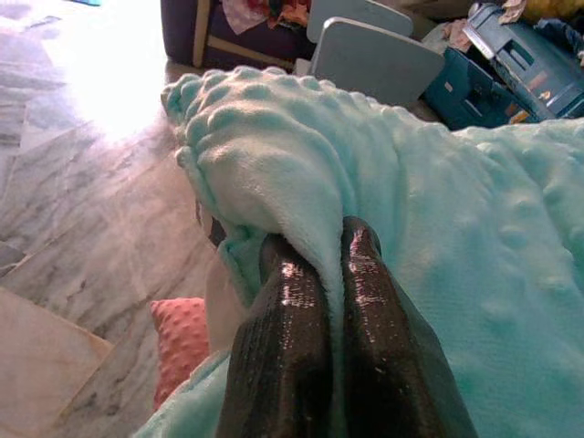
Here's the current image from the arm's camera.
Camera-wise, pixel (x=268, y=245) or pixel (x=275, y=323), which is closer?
pixel (x=275, y=323)
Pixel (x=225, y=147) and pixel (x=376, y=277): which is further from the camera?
pixel (x=225, y=147)
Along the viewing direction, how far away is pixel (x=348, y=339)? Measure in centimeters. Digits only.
6.4
